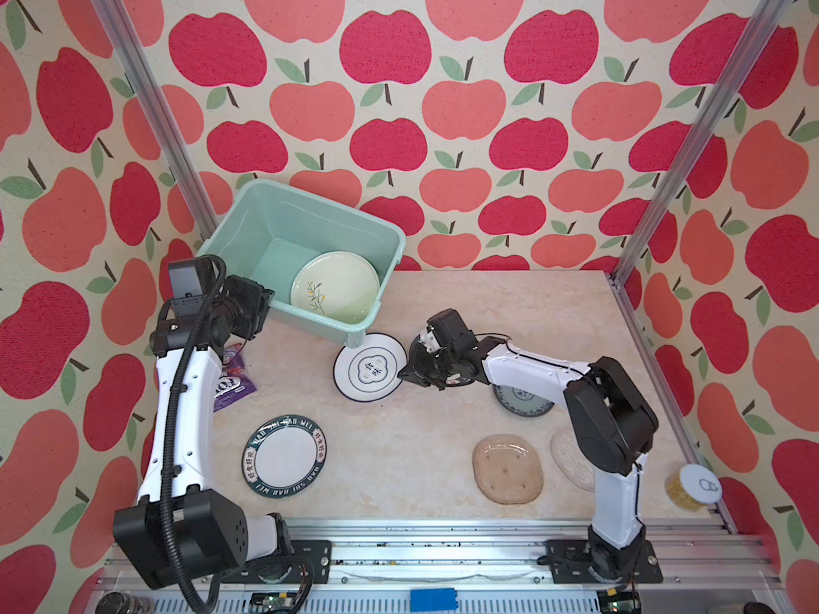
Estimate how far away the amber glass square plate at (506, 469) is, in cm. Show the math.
True size ≈ 14.6 cm
Endpoints: (473, 474), (540, 464)
Apparent size = √((540 - 473)² + (474 - 464)²) = 68 px
Focal length ≈ 410 px
Distance from the camera = focal length × true size / apparent size = 410 × 14.6 / 68 = 88.0 cm
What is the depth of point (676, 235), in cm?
101.6
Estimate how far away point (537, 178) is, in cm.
104.6
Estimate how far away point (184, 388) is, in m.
0.468
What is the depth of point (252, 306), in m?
0.681
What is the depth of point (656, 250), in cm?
111.5
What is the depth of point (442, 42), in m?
0.818
